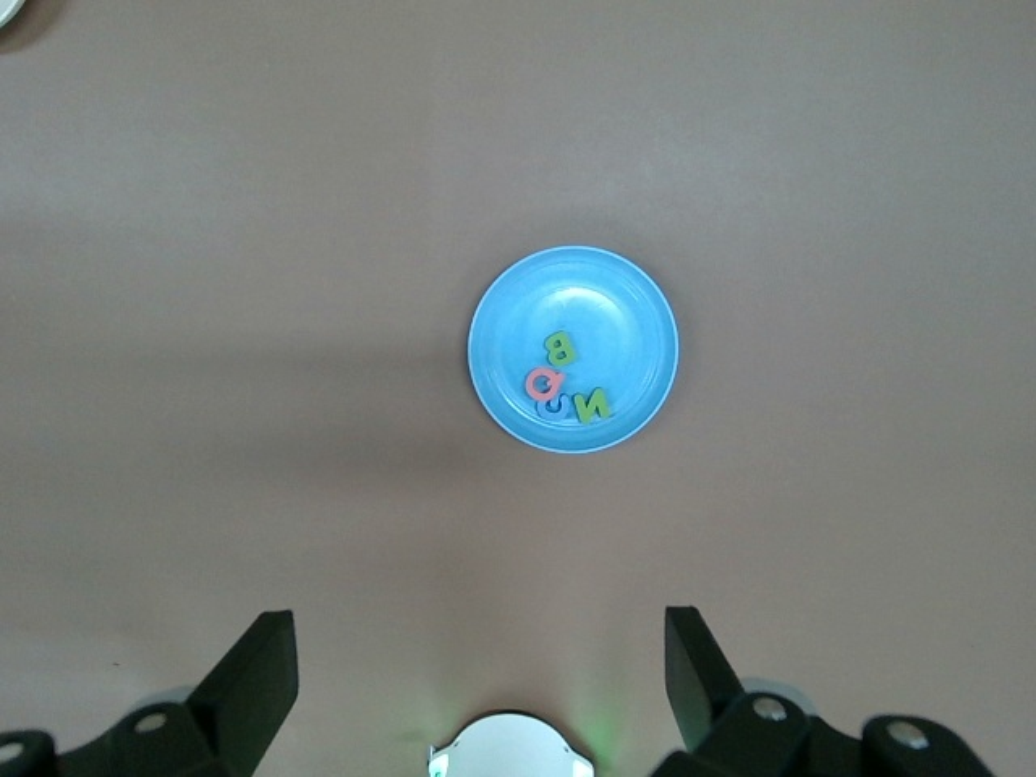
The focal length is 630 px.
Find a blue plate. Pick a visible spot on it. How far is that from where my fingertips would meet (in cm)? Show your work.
Where the fingertips would meet: pixel (480, 619), depth ≈ 16.4 cm
Blue plate: pixel (573, 343), depth ≈ 60.7 cm
Forward = object depth − fingertip depth = 60.7 − 16.4 = 44.3 cm
Right of the fingertips ≈ 6.1 cm
Down from the fingertips ≈ -10.5 cm
Total distance = √(forward² + right² + down²) = √(44.3² + 6.1² + (-10.5)²) = 45.9 cm
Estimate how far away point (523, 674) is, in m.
0.697
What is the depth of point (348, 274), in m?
0.604
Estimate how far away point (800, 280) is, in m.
0.590
